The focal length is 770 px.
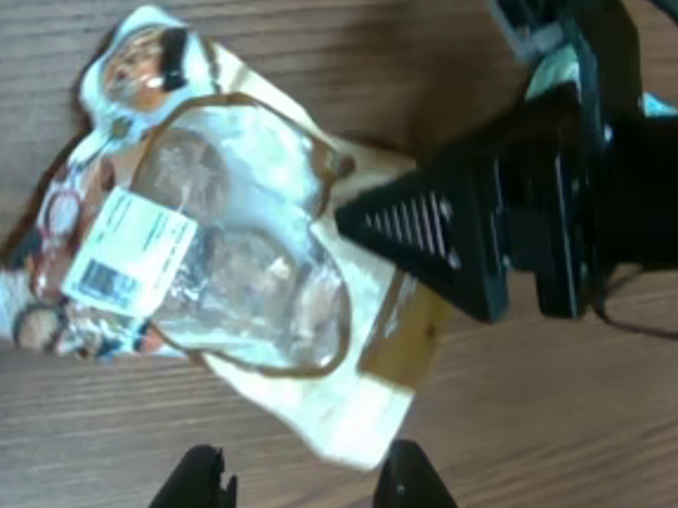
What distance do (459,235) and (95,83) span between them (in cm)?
16.1

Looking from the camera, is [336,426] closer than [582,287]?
No

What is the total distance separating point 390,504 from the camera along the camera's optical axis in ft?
0.246

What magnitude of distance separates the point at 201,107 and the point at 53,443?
0.536 ft

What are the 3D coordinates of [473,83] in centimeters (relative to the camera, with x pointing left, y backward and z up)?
(-7.1, -41.4, 9.1)

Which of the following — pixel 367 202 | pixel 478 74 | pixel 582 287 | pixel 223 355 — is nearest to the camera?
pixel 582 287

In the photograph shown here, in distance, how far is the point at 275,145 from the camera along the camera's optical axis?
0.337 meters

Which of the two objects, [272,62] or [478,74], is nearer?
[272,62]

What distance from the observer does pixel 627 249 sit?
282 millimetres

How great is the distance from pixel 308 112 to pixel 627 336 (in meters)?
0.251

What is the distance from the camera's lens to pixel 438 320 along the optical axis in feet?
1.315

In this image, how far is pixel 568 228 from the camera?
0.889ft

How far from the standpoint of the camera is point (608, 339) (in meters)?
0.480

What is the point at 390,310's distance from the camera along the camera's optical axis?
0.381 m

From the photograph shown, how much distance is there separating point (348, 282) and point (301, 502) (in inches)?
4.75

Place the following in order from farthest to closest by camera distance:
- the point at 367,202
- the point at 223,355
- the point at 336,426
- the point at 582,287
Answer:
the point at 336,426, the point at 223,355, the point at 367,202, the point at 582,287

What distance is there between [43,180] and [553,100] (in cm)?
21.4

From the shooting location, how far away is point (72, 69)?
0.319 metres

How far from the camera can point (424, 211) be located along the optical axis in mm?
298

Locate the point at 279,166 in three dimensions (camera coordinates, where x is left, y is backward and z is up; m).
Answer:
(0.027, -0.338, 0.039)

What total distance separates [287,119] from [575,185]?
0.130 m

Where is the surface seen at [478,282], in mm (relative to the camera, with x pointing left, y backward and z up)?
(-50, -287, -10)

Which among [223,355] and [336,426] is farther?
[336,426]
